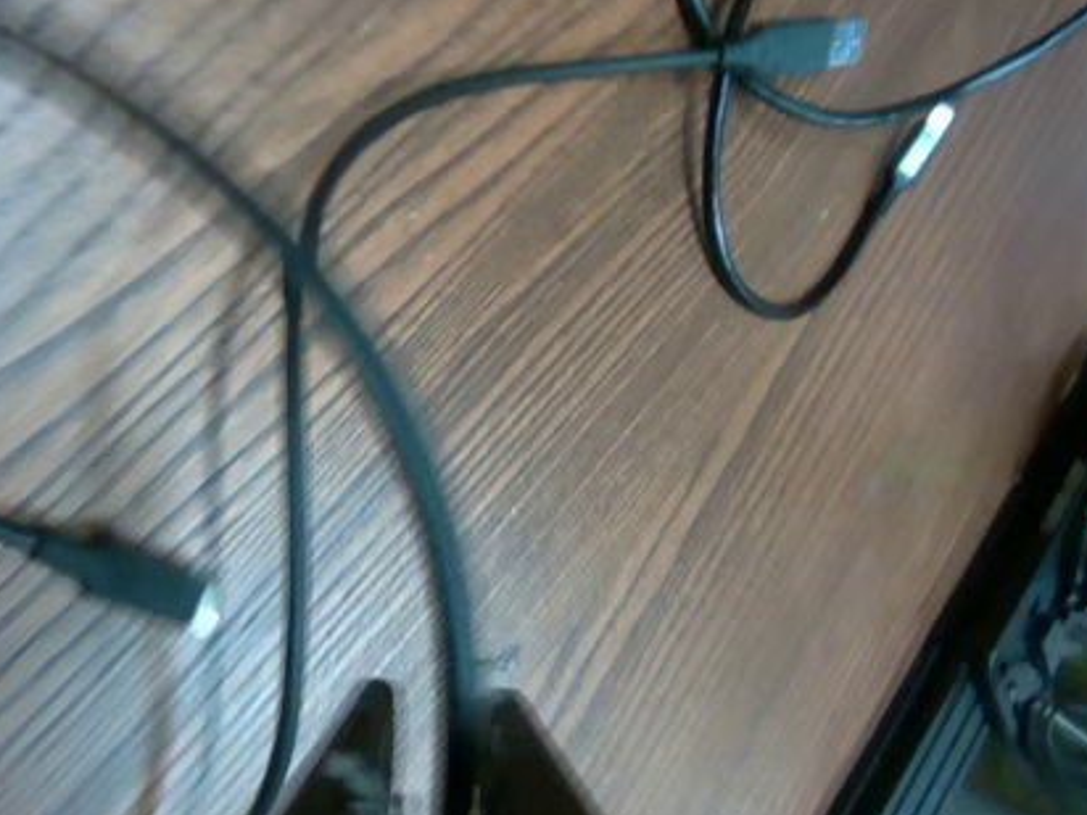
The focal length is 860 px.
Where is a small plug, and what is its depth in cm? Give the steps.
Pixel: (117, 573)
Endpoints: (41, 537), (217, 617)
Apparent size = √((217 − 41)² + (617 − 537)²) = 193 px
Physical size ≈ 4.0 cm
Depth = focal length × physical size ÷ apparent size = 860 × 4.0 ÷ 193 = 17.8 cm
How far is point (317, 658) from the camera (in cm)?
20.2
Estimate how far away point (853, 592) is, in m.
0.353
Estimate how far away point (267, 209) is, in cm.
17.5
